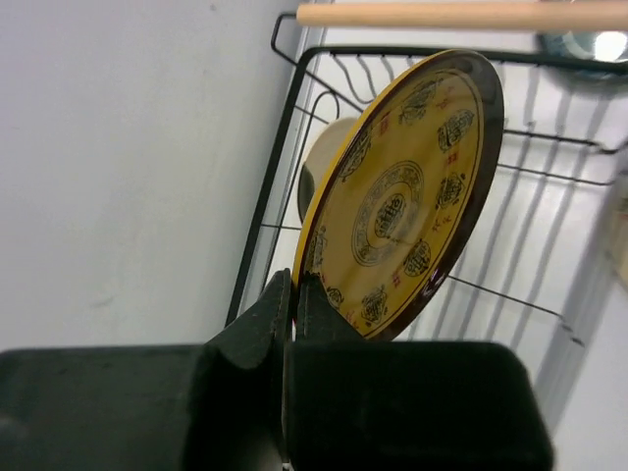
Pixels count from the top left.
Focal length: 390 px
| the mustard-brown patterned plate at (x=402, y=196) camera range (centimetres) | 19.4 |
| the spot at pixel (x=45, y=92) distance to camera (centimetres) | 37.2 |
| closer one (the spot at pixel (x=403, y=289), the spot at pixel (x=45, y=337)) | spot at pixel (x=403, y=289) |
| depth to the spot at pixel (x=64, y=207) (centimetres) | 41.2 |
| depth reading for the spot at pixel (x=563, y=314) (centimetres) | 39.5 |
